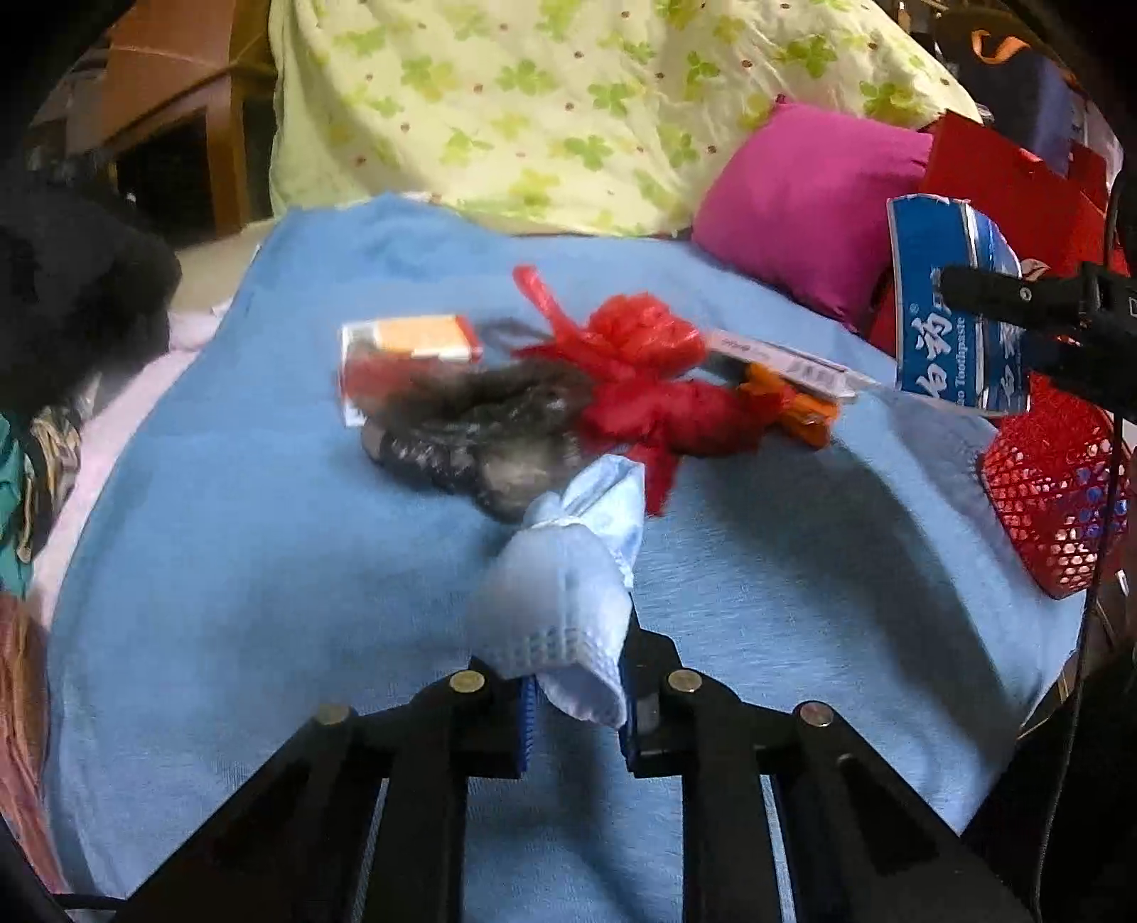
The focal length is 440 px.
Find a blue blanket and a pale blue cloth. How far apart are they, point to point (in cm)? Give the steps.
Blue blanket: at (250, 575), depth ~ 16.1 cm
Pale blue cloth: at (551, 610), depth ~ 8.6 cm
Offset across the image ~ 14.5 cm
Depth offset = 16.1 - 8.6 = 7.5 cm
Straight-line distance = sqrt(offset across the image**2 + depth offset**2) = sqrt(14.5**2 + 7.5**2) = 16.3 cm
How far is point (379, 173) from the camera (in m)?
0.636
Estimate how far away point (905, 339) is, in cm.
12.3
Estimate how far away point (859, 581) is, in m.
0.176
